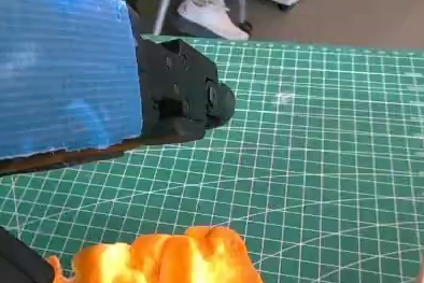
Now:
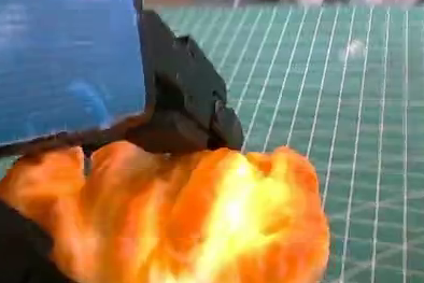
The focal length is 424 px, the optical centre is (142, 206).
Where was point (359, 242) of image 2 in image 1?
[288, 277]
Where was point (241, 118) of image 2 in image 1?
[196, 165]
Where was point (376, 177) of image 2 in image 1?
[300, 222]
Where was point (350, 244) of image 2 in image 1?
[282, 279]
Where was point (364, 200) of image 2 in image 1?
[291, 242]
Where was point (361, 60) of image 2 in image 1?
[289, 107]
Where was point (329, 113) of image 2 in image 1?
[265, 160]
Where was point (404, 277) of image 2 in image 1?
out of view
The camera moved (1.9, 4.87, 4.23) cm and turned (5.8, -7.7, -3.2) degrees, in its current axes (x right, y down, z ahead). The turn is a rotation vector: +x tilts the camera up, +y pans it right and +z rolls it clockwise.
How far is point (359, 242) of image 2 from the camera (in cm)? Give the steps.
In image 1: (288, 277)
Lens distortion: small
Without the rotation = (288, 277) rotated by (-5.8, 7.7, 3.2) degrees = (354, 338)
Shift in y = 338 − 242 = 96 px
Pixels from centre = 338 − 206 = 132 px
Depth = (focal length × move down − pixels from centre × move ahead) / shift = (424 × 4.87 − 132 × 4.23) / 96 = (2064.88 − 558.36) / 96 = 1506.52 / 96 = 15.7 cm
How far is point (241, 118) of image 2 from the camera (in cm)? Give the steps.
In image 1: (196, 165)
Lens distortion: small
Without the rotation = (196, 165) rotated by (-5.8, 7.7, 3.2) degrees = (256, 212)
Shift in y = 212 − 118 = 94 px
Pixels from centre = 212 − 206 = 6 px
Depth = (focal length × move down − pixels from centre × move ahead) / shift = (424 × 4.87 − 6 × 4.23) / 94 = (2064.88 − 25.38) / 94 = 2039.5 / 94 = 21.7 cm
